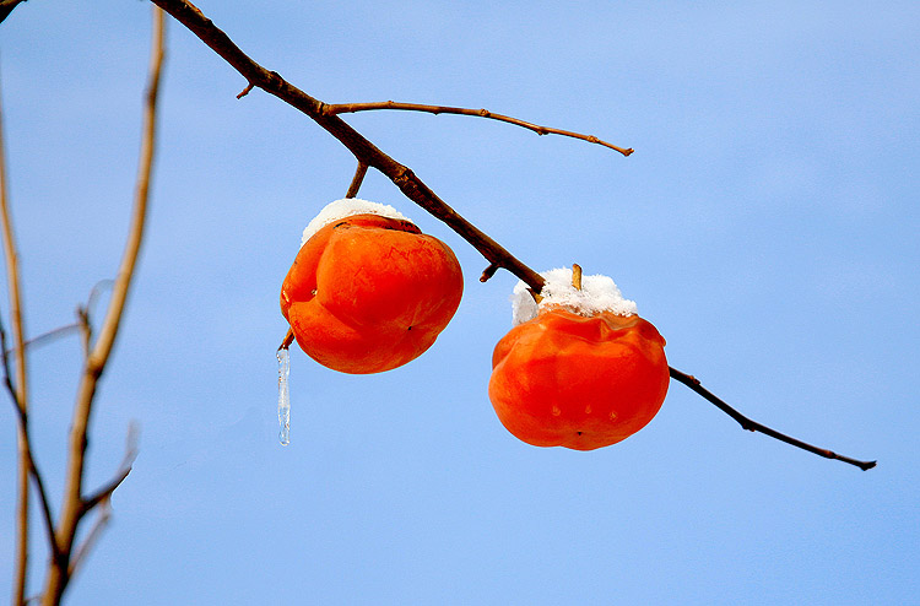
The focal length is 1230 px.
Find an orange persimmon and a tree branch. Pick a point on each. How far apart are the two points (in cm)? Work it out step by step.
Orange persimmon: at (369, 292), depth ≈ 47.4 cm
Tree branch: at (465, 111), depth ≈ 48.0 cm
Gap in the image plane ≈ 8.0 cm
Depth gap = 48.0 - 47.4 = 0.6 cm
Distance = √(gap in the image plane² + depth gap²) = √(8.0² + 0.6²) = 8.0 cm
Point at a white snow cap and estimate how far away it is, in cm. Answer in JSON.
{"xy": [571, 296], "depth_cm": 49.4}
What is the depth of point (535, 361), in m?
0.470
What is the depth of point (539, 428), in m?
0.479
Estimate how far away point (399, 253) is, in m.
0.479
